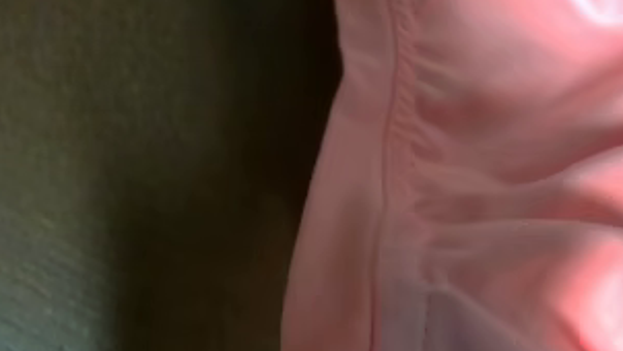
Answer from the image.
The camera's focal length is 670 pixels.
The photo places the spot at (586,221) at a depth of 8 inches.
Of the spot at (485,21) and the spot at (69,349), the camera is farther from the spot at (485,21).
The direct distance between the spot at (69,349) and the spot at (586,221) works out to 6 inches.
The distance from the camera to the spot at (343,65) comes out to 8 inches.
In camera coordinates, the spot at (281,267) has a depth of 7 inches.
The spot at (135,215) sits 7 inches from the camera.
